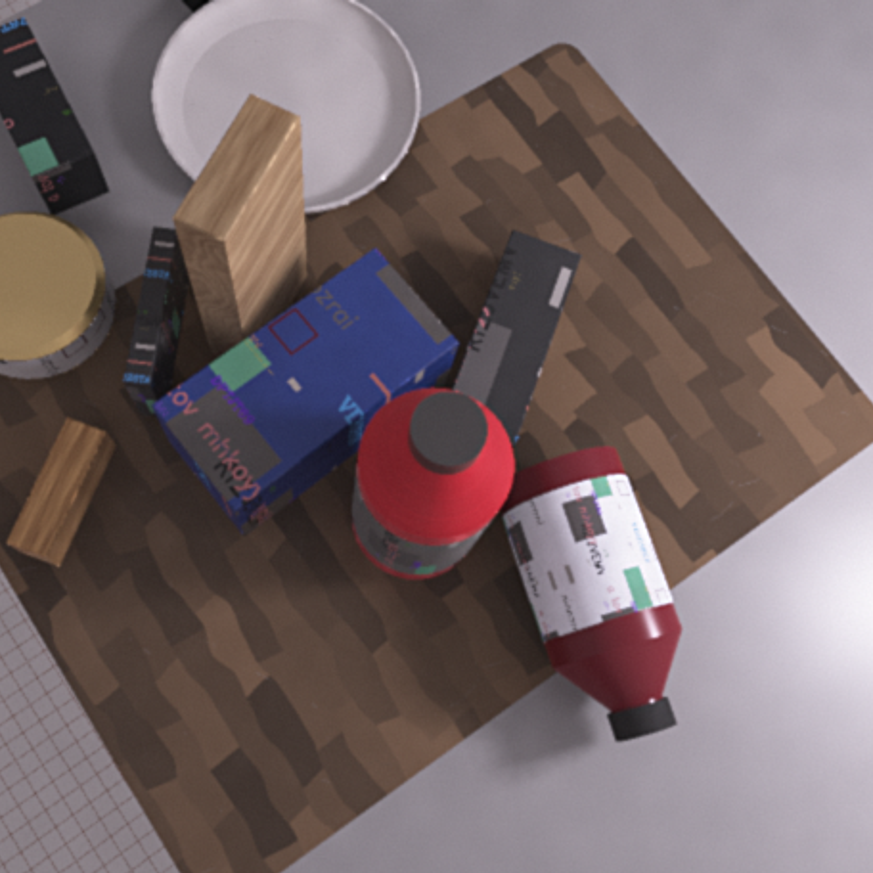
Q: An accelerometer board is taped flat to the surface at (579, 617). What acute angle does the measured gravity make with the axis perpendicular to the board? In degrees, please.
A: approx. 38 deg
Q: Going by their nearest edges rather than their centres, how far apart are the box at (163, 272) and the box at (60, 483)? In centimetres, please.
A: approx. 2.1cm
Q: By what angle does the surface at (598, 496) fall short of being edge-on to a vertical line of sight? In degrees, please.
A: approx. 79 deg
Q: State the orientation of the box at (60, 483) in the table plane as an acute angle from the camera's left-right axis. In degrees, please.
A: approx. 71 deg
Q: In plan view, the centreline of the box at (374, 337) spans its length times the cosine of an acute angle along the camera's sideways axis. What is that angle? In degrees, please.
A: approx. 40 deg
